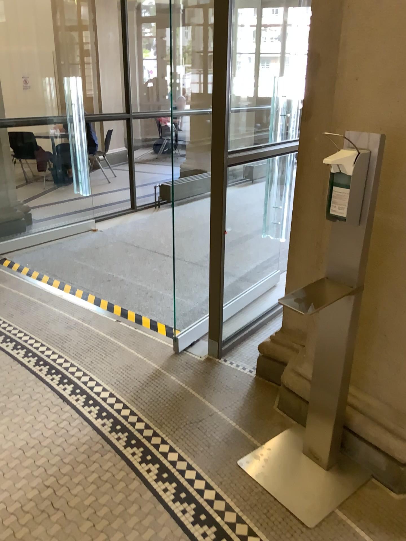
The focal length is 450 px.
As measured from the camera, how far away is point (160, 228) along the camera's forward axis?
15.9ft

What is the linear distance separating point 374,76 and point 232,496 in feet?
5.36

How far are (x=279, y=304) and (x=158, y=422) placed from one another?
59.2 inches

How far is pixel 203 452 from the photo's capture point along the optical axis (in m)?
1.97

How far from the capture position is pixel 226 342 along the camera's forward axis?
9.15ft

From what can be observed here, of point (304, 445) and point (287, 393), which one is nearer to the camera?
point (304, 445)

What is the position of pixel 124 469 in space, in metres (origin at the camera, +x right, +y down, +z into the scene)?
(-0.33, 0.83, 1.87)

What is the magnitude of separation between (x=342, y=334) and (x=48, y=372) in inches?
64.6

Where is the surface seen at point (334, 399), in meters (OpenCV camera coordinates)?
(0.51, 0.52, 1.78)

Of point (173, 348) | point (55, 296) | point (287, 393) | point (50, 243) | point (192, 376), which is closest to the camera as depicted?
point (287, 393)

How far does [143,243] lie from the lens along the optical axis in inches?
176

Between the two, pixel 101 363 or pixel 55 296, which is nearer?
pixel 101 363

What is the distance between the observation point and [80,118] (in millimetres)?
4492

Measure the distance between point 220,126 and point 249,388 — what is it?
135cm

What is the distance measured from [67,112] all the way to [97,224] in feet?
3.83

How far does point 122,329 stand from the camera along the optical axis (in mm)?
2953

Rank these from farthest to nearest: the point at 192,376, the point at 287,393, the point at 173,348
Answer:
the point at 173,348
the point at 192,376
the point at 287,393

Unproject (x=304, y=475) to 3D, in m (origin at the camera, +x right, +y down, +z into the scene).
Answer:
(0.41, 0.85, 1.84)

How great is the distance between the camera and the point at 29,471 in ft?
6.10

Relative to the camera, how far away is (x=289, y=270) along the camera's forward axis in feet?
7.57

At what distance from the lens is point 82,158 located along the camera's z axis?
4.60 m

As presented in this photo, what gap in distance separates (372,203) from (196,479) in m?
1.27
